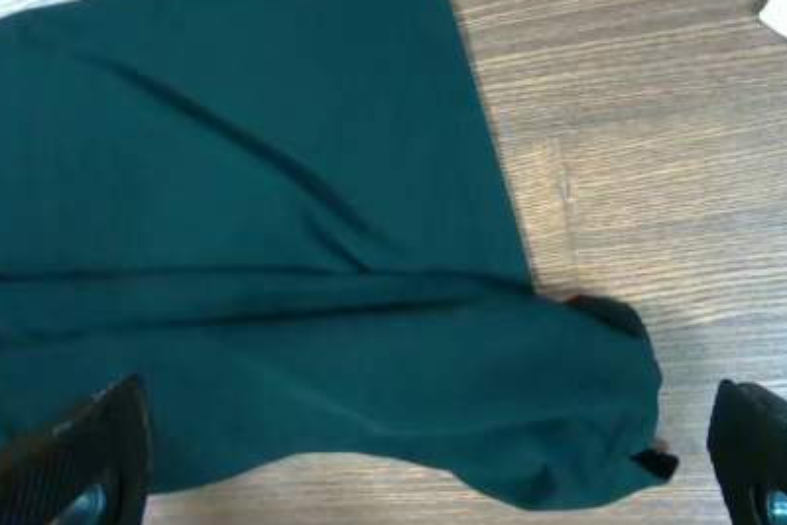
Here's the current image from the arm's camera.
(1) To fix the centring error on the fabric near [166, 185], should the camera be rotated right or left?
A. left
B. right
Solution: A
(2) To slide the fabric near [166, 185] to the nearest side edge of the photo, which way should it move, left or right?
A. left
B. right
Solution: A
